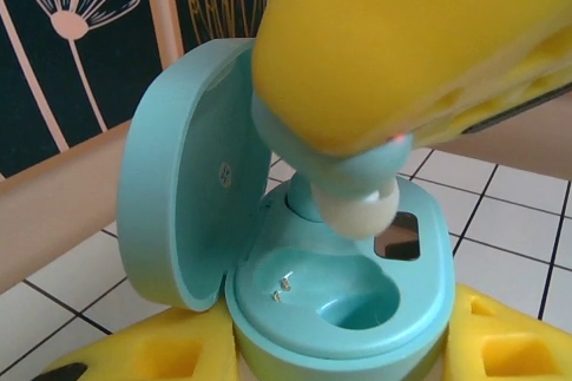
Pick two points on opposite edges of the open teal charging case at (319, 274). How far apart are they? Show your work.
Actual span ≈ 5.7 cm
Edge pixels: (134, 115), (428, 368)
Span in the image = sqrt((428 - 134)^2 + (368 - 115)^2) = 388 px
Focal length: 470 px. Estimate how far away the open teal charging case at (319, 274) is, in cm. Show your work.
Distance = focal length * actual span / span in the image = 470 * 5.7 / 388 = 6.9 cm
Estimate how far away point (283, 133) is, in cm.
5.8
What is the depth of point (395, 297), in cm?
7.5
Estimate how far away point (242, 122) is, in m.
0.102
